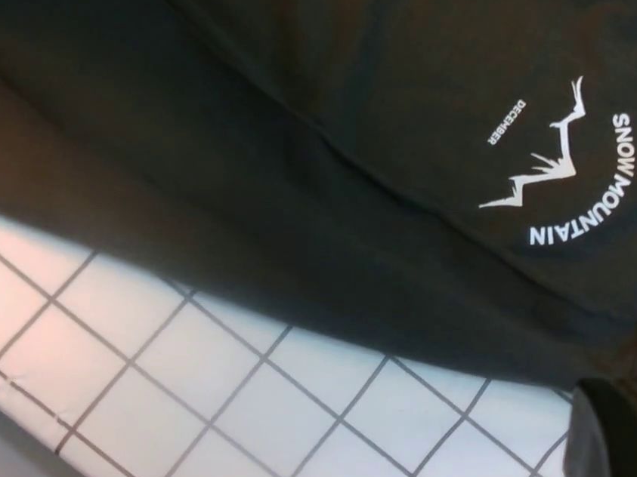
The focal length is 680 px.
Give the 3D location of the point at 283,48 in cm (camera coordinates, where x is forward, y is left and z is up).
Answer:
(35.5, 1.7, 9.7)

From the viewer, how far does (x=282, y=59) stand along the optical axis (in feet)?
1.161

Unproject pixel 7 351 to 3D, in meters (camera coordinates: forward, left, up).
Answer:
(0.333, 0.145, -0.053)

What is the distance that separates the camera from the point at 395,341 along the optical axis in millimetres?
341

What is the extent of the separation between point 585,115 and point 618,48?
0.141ft

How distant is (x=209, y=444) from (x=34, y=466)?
0.079 metres

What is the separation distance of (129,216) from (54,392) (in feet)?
0.293

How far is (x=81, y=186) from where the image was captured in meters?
0.342

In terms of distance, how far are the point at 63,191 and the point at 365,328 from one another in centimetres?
16.1

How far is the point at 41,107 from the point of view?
345mm

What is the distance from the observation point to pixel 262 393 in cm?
33.6

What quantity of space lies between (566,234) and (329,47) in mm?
157

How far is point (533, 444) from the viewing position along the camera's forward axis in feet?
1.113

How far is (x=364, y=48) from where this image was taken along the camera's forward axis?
36.0 cm

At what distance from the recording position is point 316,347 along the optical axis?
340mm

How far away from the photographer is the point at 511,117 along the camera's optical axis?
359 millimetres

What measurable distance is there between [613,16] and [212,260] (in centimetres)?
25.3

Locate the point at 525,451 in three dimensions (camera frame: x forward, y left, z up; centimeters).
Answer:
(33.9, -10.4, -10.8)
